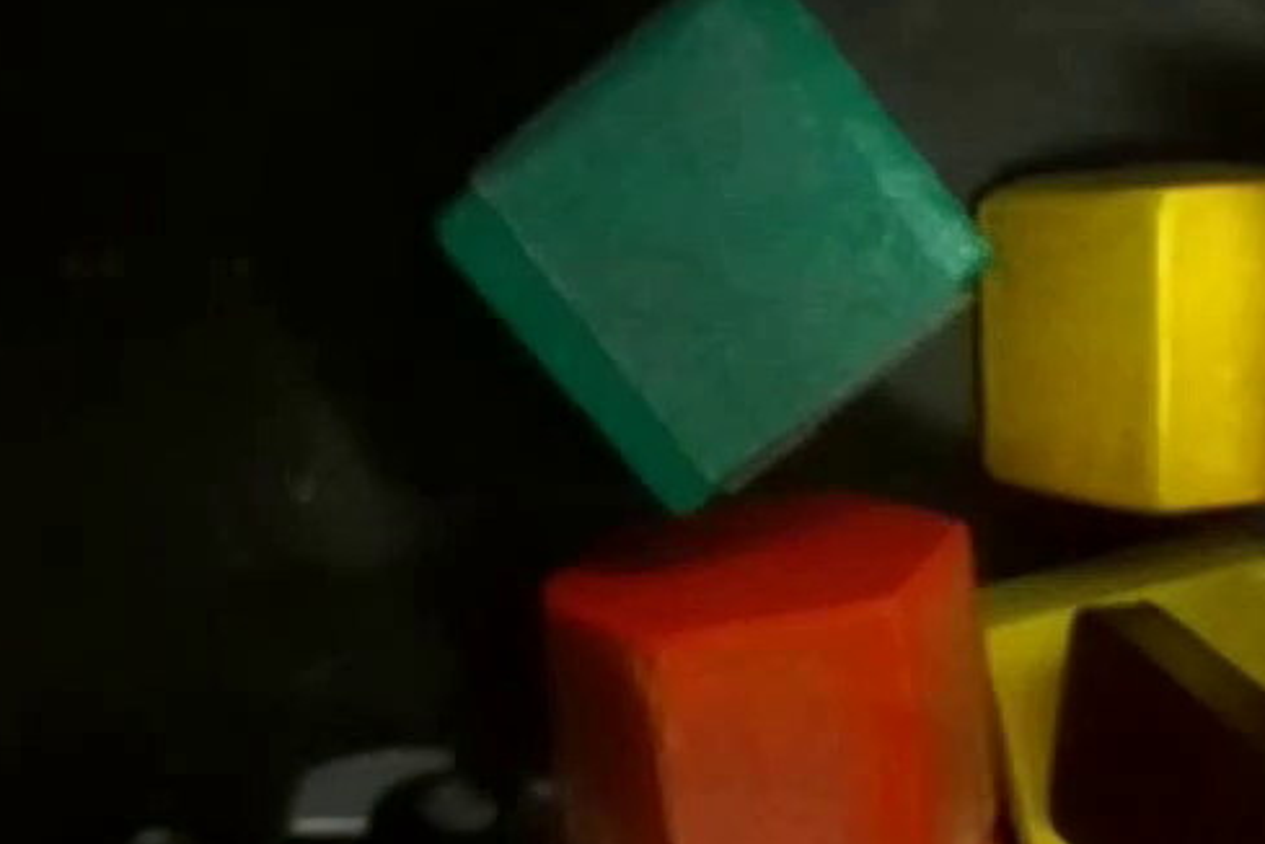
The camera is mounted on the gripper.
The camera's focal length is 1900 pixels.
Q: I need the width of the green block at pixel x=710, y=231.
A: I'd estimate 3.3 centimeters.
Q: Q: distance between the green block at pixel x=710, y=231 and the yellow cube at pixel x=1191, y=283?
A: About 3.9 centimeters, straight-line.
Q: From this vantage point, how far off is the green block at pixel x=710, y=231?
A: The green block at pixel x=710, y=231 sits about 14.8 centimeters away.
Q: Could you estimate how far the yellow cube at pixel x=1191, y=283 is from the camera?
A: Depth: 15.1 centimeters.
